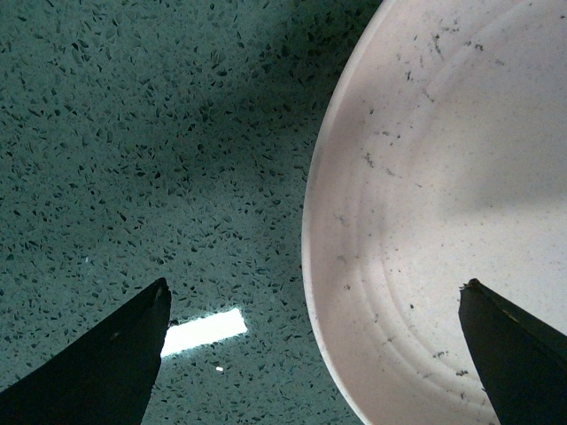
### In end-effector terms, how much left/right and up/down until the tool tip points at the cream-beige plate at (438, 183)?
4.7 cm right and 1.6 cm up

### Camera-to-cream-beige plate range?
12.7 cm

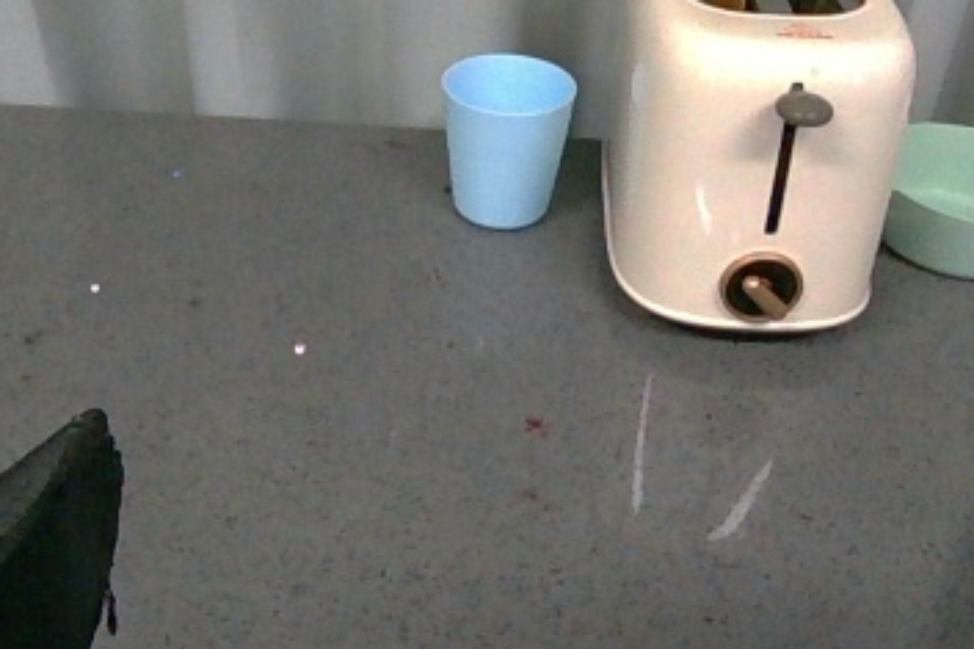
### Camera-to-toaster range?
51.0 cm

